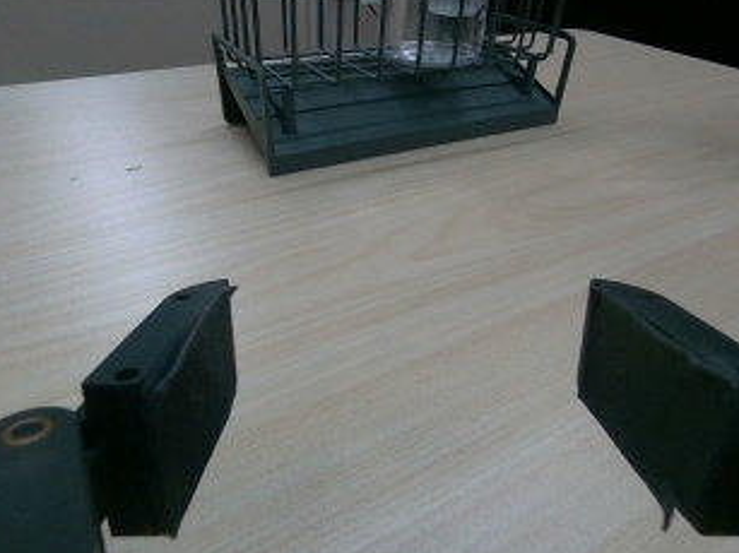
(1) Could you estimate how far the basket near (x=386, y=68) is from the camera (cm)? Reply in plain English.
Solution: I'd estimate 38 centimetres.
(2) which one is more distant the surface at (x=511, y=421) or the surface at (x=648, y=400)
Reply in plain English.
Solution: I'd go with the surface at (x=511, y=421).
(3) Quick one: depth of the surface at (x=42, y=306) (cm)? Reply in plain English.
Solution: Estimated at 21 centimetres.
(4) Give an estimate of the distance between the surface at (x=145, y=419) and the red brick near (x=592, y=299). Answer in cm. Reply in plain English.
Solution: I'd need a view that shows the red brick, and this one doesn't.
